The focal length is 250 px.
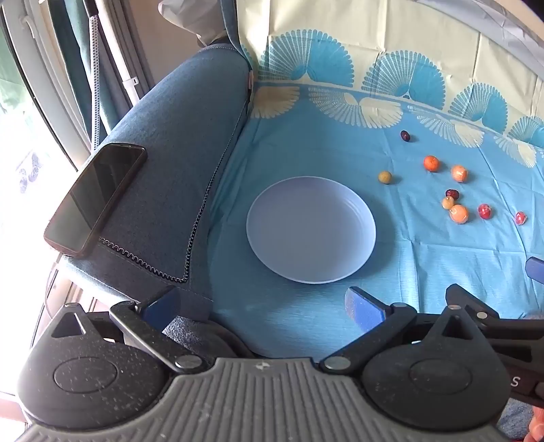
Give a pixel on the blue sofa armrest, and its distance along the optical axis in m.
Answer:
(177,143), 0.340 m

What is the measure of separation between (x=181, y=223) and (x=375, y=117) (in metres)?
0.548

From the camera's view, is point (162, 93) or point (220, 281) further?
point (162, 93)

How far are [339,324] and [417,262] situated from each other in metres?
0.163

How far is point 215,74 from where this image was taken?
478 mm

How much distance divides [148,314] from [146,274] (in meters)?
0.171

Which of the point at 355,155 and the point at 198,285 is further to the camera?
the point at 355,155

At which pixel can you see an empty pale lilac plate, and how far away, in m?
[311,230], 0.390 m

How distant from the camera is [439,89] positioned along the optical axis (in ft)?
1.743

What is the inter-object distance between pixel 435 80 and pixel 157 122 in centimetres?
73.1

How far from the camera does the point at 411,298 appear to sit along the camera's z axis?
1.028 feet

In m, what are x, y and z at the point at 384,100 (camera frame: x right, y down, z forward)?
(0.341, -0.363, 0.602)

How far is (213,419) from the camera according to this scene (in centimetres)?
4.1

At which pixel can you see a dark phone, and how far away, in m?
[95, 199], 0.241 m

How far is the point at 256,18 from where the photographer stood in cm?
50.0

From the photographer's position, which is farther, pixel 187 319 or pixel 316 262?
pixel 316 262

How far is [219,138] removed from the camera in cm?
44.7

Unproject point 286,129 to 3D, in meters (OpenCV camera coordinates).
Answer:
(0.050, -0.226, 0.559)

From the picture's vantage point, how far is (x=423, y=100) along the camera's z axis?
1.879 ft

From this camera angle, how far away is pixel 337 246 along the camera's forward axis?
36.8 centimetres
